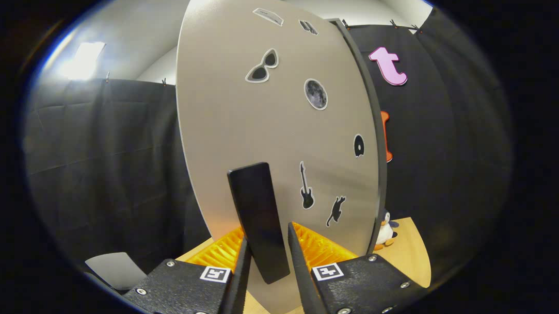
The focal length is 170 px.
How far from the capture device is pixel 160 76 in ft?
5.23

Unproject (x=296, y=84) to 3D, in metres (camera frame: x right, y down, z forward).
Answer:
(0.019, -0.088, 0.164)

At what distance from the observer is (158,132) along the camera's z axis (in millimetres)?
972

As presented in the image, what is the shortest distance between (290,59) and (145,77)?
3095 millimetres

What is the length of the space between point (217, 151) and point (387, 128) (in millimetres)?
829

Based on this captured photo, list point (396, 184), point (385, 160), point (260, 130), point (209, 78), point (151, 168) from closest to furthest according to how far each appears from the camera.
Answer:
point (209, 78) < point (260, 130) < point (385, 160) < point (396, 184) < point (151, 168)

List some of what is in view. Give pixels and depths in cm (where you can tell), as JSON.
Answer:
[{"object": "moon", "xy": [316, 94], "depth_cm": 18.2}, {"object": "square black-and-white marker", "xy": [328, 271]}, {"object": "cabinet door", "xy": [262, 132], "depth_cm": 14.0}, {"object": "guitar", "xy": [305, 190], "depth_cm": 17.1}, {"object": "cat", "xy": [336, 210]}]

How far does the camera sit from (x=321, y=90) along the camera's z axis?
0.19 metres

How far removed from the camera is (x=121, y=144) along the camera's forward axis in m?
0.70

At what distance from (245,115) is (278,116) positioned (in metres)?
0.03

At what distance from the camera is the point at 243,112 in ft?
0.42

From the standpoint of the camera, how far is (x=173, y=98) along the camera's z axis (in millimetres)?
1113

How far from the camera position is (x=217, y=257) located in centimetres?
8.3

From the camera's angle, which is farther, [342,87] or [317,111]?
[342,87]

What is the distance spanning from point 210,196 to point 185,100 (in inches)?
3.21

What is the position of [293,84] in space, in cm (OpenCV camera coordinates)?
(1.6, -8.7, 16.2)

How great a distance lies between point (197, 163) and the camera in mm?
108

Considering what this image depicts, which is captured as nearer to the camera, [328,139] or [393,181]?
[328,139]
